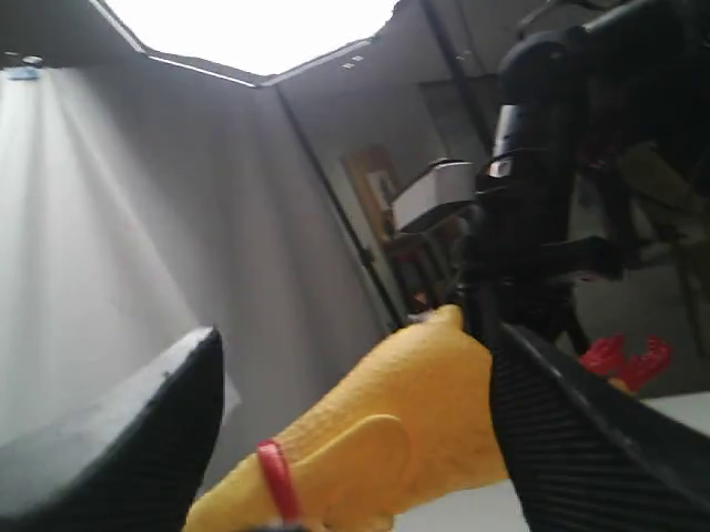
The spot at (234,494) has a depth from the camera of 8.1 in.
Judging by eye, the spot at (178,313) is 36.7 in from the camera.
From the spot at (33,476) to the chicken seen at (411,410) it is 7.4 in.
Out of the spot at (655,493) and the chicken seen at (411,410), closest to the camera is the spot at (655,493).
The photo places the spot at (133,438) at a depth of 3.0 in.
In this photo, of the spot at (33,476) and the spot at (41,75), the one closer to the camera is the spot at (33,476).
In camera coordinates, the spot at (101,310) has a depth of 33.8 in.
